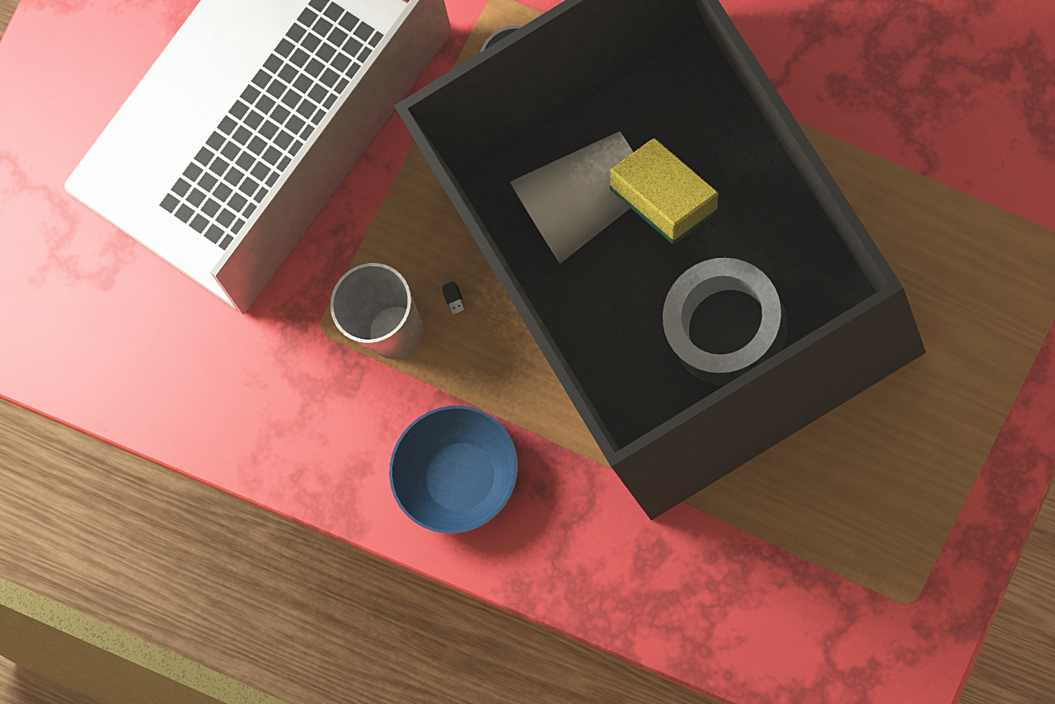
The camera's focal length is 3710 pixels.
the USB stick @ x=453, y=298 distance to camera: 355 centimetres.
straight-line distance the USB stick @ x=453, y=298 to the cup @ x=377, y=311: 8 centimetres.
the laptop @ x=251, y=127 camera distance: 363 centimetres.
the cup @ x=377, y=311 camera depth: 356 centimetres.
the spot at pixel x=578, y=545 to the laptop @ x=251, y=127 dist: 54 centimetres.
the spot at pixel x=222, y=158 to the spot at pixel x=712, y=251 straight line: 50 centimetres.
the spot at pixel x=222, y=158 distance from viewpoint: 363 centimetres.
